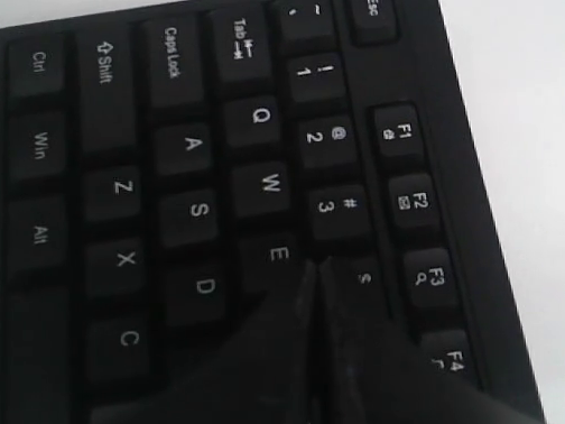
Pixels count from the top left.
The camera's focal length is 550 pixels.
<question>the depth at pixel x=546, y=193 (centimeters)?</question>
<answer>Roughly 15.9 centimeters</answer>
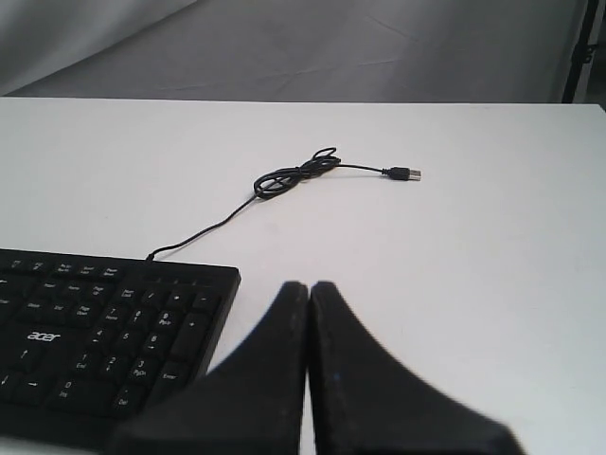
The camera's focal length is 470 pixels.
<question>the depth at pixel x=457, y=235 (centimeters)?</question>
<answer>Roughly 41.8 centimeters</answer>
